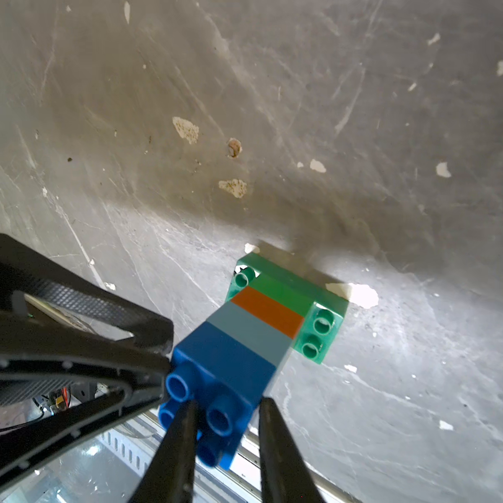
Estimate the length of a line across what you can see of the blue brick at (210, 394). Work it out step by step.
True span: about 2.9 cm
Edges: (169, 374), (252, 415)
Span in pixels = sqrt((252 - 169)^2 + (415 - 374)^2) = 93 px
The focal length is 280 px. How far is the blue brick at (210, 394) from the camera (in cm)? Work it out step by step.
Depth = focal length * true span / span in pixels = 280 * 2.9 / 93 = 8.7 cm
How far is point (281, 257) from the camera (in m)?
0.17
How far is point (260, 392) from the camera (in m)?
0.09
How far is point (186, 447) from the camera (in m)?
0.07
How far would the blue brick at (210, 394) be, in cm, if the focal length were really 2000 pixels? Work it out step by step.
Depth = focal length * true span / span in pixels = 2000 * 2.9 / 93 = 62.4 cm
